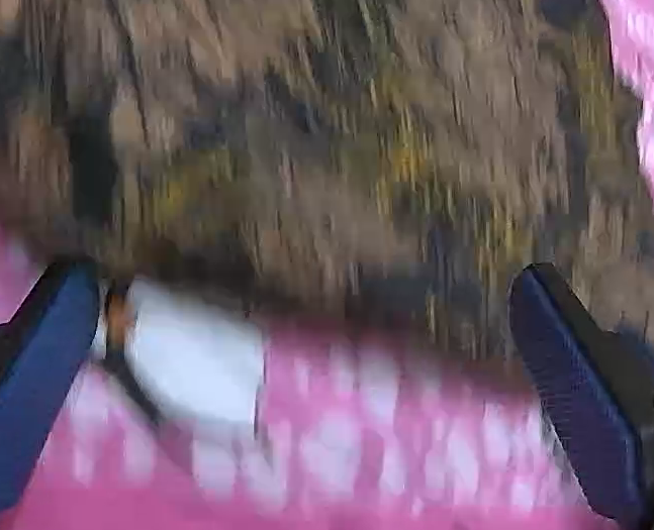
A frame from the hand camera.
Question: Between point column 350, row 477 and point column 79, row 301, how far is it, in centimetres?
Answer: 8.4

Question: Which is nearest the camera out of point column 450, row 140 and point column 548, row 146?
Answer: point column 450, row 140

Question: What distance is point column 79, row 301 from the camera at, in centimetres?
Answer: 9.9

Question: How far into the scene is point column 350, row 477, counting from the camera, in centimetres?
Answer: 15.1

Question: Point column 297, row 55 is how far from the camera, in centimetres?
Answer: 14.8

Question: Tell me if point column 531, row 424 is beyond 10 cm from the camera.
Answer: yes

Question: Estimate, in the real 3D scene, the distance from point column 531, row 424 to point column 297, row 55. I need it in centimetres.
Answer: 15.9

